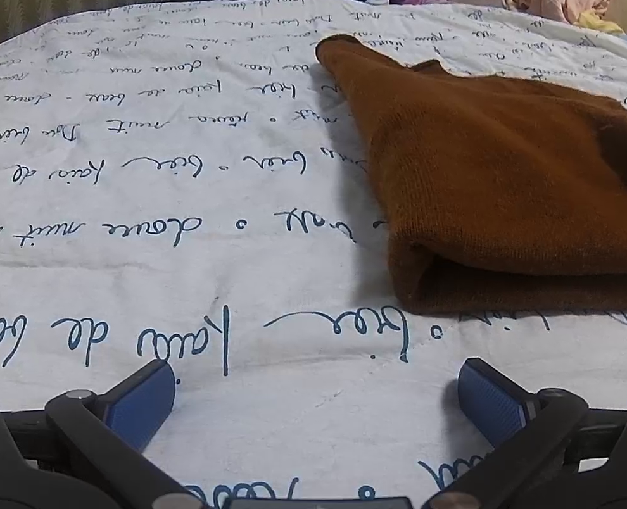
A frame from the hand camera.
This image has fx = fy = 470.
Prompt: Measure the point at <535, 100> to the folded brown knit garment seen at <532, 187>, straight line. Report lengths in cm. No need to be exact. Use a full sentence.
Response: Measured in 3D, the distance from the point at <535, 100> to the folded brown knit garment seen at <532, 187> is 12 centimeters.

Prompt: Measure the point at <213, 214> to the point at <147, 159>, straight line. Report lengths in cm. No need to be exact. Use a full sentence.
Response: Measured in 3D, the distance from the point at <213, 214> to the point at <147, 159> is 8 centimeters.

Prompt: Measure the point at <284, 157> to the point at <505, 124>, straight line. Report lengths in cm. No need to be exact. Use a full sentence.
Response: Measured in 3D, the distance from the point at <284, 157> to the point at <505, 124> is 12 centimeters.

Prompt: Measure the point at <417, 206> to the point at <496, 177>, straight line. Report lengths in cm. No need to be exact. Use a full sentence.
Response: Measured in 3D, the distance from the point at <417, 206> to the point at <496, 177> is 4 centimeters.

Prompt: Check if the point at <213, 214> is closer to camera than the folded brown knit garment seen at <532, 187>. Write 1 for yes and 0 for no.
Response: 0

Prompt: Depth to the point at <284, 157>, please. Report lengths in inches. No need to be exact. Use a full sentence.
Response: The estimated depth of the point at <284, 157> from the camera is 10 inches.

